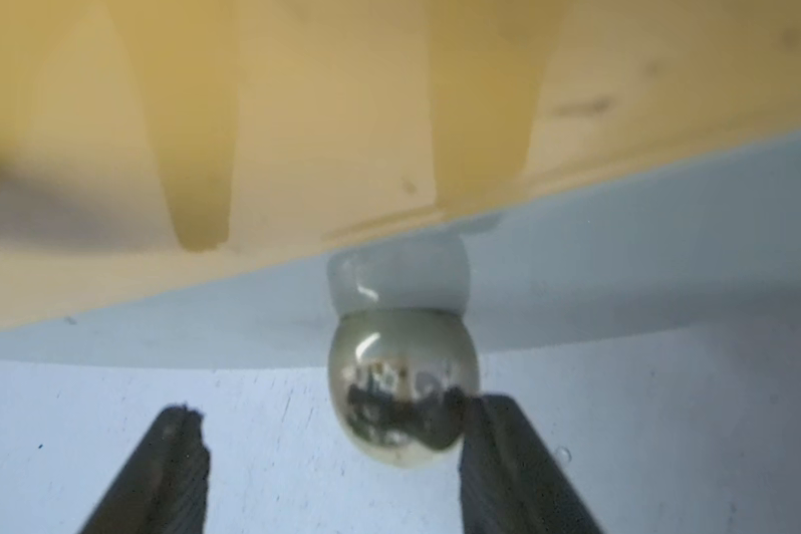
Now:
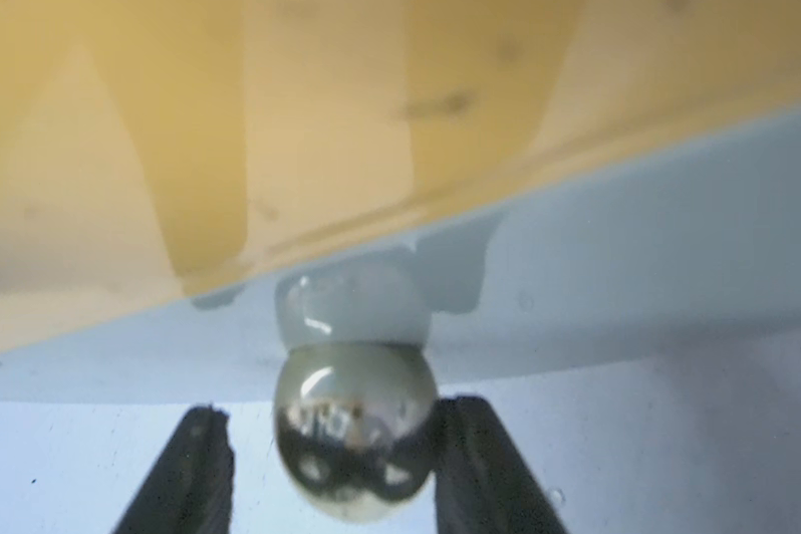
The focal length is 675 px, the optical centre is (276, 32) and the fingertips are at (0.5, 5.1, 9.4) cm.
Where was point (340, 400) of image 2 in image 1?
[391, 360]
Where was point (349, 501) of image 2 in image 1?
[399, 446]
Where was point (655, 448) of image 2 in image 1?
[659, 410]
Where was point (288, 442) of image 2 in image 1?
[344, 396]
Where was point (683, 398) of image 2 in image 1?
[687, 366]
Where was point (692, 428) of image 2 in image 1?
[698, 389]
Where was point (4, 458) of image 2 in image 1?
[11, 424]
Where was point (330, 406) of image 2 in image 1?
[383, 365]
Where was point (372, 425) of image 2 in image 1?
[425, 380]
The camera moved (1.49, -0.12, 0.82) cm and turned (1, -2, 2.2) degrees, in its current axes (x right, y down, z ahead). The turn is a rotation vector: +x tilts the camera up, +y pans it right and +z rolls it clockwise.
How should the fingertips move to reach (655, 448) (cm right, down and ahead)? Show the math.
In image 1: (659, 410)
Lens distortion: small
With the camera's turn undone = (659, 410) rotated by (-1, 2, -2.2) degrees = (710, 418)
Parallax in x = 710 - 655 = 55 px
Pixels from centre = 710 - 276 = 434 px
Depth = (focal length × move right - pixels from centre × move ahead) / parallax = (675 × 1.49 - 434 × 0.82) / 55 = (1005.75 - 355.88) / 55 = 649.87 / 55 = 11.8 cm
Right of the camera ≈ 6.6 cm
Down from the camera ≈ 6.7 cm
From the fingertips = (right, down, depth) - fingertips = (6.6, 6.7, 11.8) - (0.5, 5.1, 9.4) = (6.1, 1.6, 2.4) cm
If I closed now, would that point be between the fingertips? no
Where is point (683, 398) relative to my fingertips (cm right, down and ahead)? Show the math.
In image 1: (687, 366)
Lens distortion: small
With the camera's turn undone = (687, 366) rotated by (-1, 2, -2.2) degrees = (737, 372)
Parallax in x = 737 - 683 = 54 px
Pixels from centre = 737 - 276 = 461 px
Depth = (focal length × move right - pixels from centre × move ahead) / parallax = (675 × 1.49 - 461 × 0.82) / 54 = (1005.75 - 378.02) / 54 = 627.73 / 54 = 11.6 cm
Right of the camera ≈ 6.9 cm
Down from the camera ≈ 5.8 cm
From the fingertips = (right, down, depth) - fingertips = (6.9, 5.8, 11.6) - (0.5, 5.1, 9.4) = (6.4, 0.7, 2.2) cm
If I closed now, would that point be between the fingertips? no
